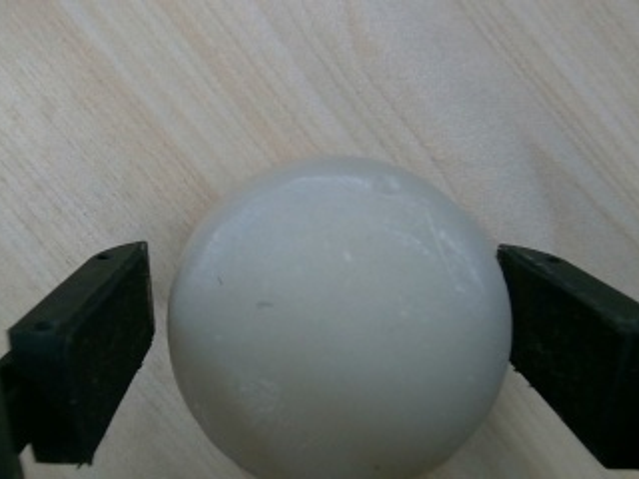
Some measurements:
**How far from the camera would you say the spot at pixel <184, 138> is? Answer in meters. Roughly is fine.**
The camera is 0.11 m from the spot at pixel <184, 138>.

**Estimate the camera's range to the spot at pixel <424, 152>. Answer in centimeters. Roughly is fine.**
Estimated at 11 cm.

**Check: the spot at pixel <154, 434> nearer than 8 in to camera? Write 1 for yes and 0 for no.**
1

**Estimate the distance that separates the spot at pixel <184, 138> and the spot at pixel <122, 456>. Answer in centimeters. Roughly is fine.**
Just about 9 cm.

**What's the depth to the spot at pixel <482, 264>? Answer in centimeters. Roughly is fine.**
It's about 8 cm away.

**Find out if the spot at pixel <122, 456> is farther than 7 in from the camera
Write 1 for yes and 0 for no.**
0

